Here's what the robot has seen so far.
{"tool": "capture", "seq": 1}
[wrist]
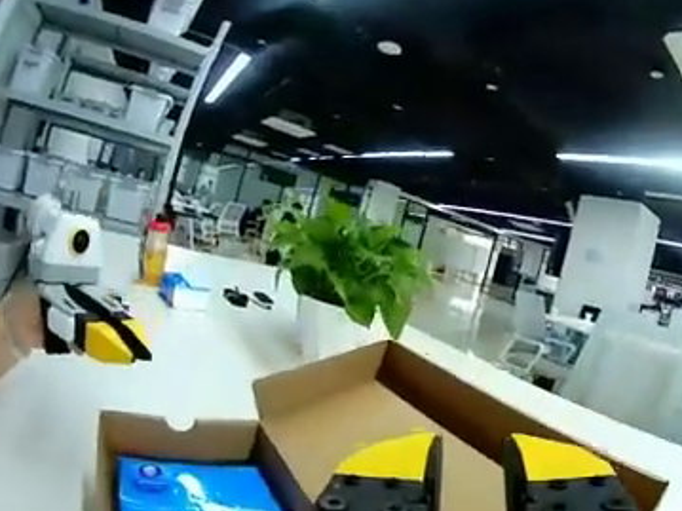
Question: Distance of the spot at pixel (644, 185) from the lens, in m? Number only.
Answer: 3.70

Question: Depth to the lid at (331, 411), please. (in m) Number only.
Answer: 0.36

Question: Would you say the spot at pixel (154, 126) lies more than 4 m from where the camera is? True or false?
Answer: false

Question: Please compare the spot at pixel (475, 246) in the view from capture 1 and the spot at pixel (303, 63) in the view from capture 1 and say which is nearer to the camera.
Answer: spot at pixel (303, 63) in the view from capture 1

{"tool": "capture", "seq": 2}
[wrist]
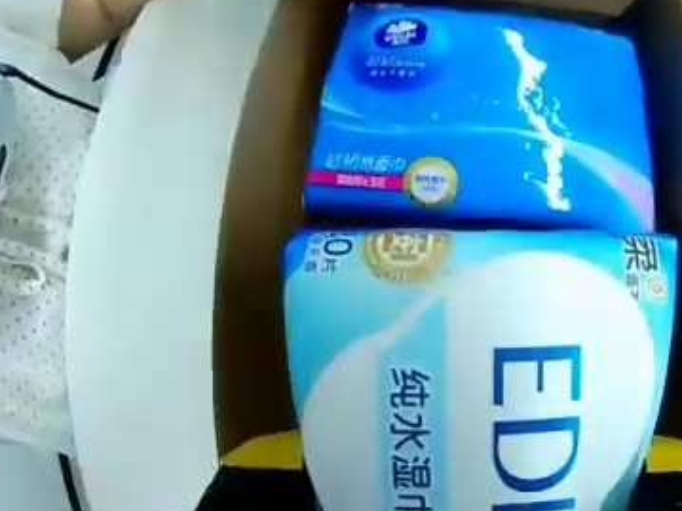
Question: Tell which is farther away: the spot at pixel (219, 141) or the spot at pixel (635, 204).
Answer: spot at pixel (219, 141)

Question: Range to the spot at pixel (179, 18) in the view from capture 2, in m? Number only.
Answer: 0.26

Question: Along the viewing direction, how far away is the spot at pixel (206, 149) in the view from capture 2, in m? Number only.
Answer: 0.23

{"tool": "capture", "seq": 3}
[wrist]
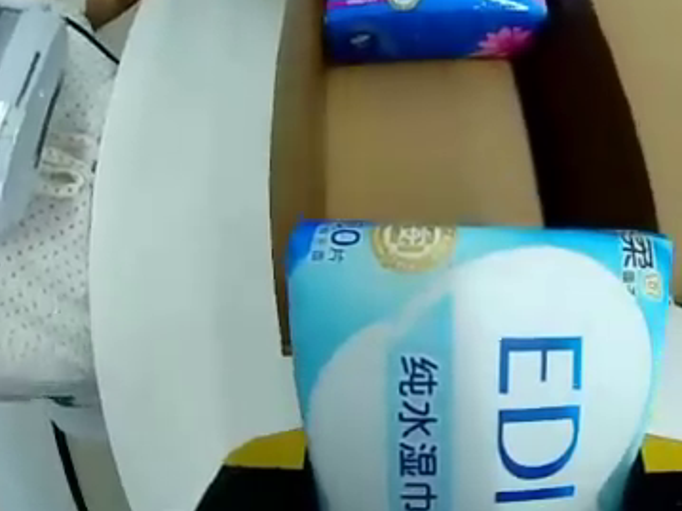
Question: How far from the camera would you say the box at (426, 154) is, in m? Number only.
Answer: 0.24

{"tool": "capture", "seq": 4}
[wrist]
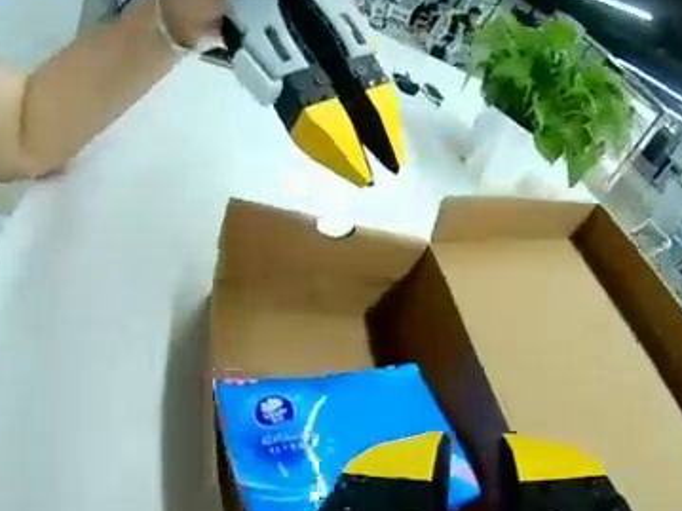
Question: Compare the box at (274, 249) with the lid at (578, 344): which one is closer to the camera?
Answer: lid

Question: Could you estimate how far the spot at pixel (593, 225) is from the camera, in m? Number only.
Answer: 0.27

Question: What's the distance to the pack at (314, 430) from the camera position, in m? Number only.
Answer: 0.18

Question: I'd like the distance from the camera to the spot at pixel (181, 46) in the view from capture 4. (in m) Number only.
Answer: 0.22

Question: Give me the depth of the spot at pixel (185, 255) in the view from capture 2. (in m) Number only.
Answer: 0.22

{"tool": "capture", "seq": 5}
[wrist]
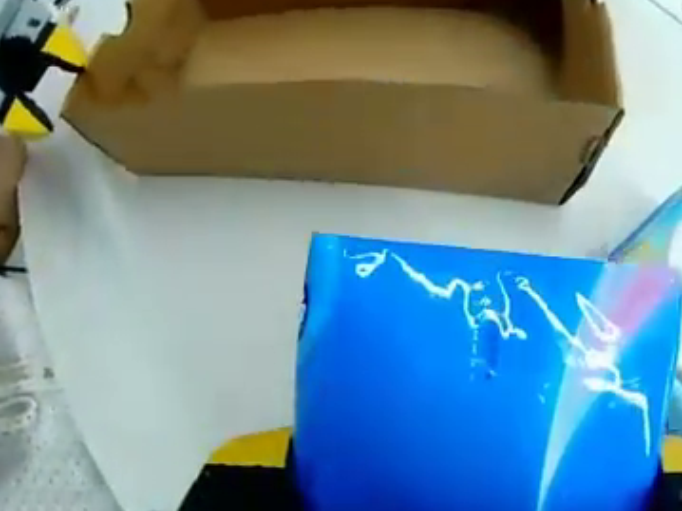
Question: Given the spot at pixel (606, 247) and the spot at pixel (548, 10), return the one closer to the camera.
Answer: spot at pixel (606, 247)

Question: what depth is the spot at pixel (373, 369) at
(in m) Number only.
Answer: 0.08

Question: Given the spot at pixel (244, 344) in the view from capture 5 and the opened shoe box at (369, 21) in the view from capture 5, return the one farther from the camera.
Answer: opened shoe box at (369, 21) in the view from capture 5

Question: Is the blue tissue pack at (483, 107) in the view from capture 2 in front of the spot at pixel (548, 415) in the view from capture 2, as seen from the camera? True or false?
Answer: false

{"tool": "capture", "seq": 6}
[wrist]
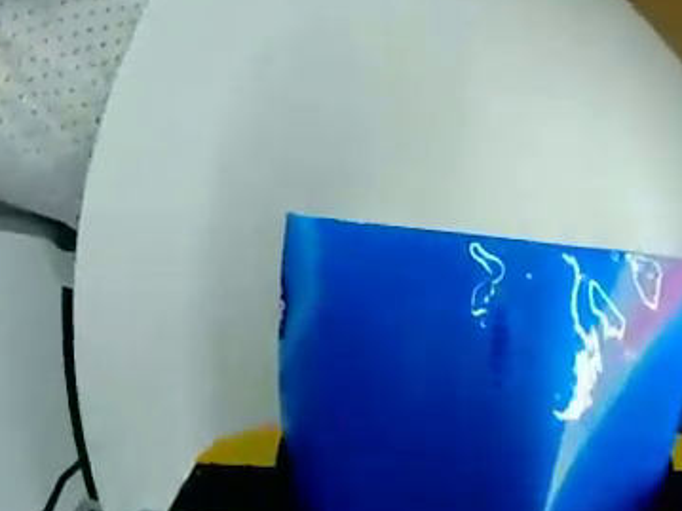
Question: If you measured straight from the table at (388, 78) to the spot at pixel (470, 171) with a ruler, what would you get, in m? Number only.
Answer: 0.05

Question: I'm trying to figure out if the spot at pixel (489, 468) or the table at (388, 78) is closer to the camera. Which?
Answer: spot at pixel (489, 468)

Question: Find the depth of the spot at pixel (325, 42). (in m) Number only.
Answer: 0.15

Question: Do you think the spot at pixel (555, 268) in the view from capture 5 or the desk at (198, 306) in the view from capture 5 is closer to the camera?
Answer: spot at pixel (555, 268) in the view from capture 5

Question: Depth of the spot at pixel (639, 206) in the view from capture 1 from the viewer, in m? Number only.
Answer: 4.13

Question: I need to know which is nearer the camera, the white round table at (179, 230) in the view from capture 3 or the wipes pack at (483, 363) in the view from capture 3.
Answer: wipes pack

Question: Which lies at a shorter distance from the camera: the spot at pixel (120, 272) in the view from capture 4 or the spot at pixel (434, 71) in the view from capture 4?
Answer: spot at pixel (120, 272) in the view from capture 4

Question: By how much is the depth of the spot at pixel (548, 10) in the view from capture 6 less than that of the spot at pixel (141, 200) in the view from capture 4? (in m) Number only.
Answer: 0.21

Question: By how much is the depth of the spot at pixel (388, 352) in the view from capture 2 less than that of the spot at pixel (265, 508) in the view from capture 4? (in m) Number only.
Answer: 0.07

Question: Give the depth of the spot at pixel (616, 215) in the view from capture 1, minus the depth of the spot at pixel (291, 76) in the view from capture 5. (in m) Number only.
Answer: 4.06

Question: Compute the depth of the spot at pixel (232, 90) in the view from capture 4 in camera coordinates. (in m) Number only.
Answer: 0.55

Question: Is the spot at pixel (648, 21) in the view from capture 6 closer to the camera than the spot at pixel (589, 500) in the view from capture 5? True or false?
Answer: false

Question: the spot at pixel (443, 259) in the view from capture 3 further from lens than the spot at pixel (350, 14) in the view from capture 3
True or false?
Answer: false

